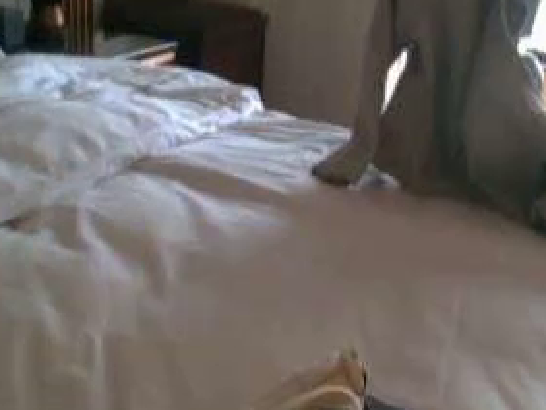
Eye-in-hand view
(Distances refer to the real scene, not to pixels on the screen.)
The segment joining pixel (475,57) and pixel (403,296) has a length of 0.567 m.
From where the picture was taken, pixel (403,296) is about 0.809 m away.
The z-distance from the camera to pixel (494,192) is 1.179 m.
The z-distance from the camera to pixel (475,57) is 1.223 m.
